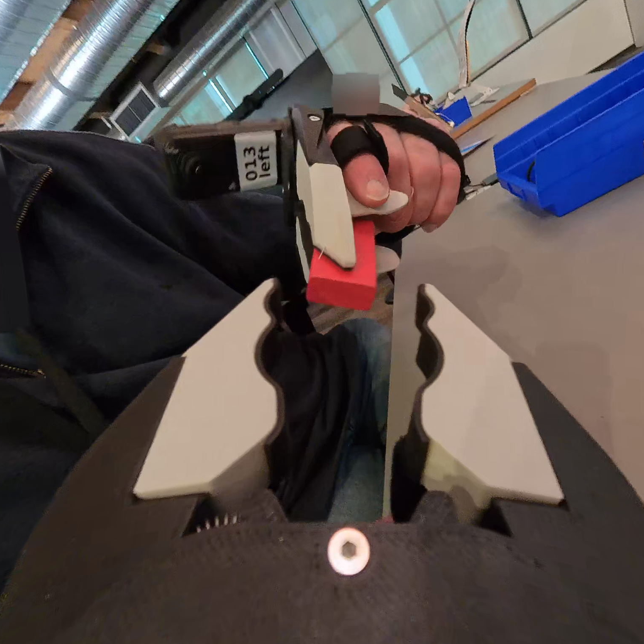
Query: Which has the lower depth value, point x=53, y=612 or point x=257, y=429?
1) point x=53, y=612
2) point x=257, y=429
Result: 1
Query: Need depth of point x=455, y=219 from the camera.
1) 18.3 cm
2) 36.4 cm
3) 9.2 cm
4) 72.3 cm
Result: 4
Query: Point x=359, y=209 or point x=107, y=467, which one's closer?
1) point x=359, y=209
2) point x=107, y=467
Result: 2
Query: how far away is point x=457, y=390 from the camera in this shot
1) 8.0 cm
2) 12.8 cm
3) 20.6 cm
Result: 1
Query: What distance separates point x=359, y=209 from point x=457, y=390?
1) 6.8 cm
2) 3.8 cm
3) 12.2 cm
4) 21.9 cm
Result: 3
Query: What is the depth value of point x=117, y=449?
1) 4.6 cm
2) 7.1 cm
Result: 2
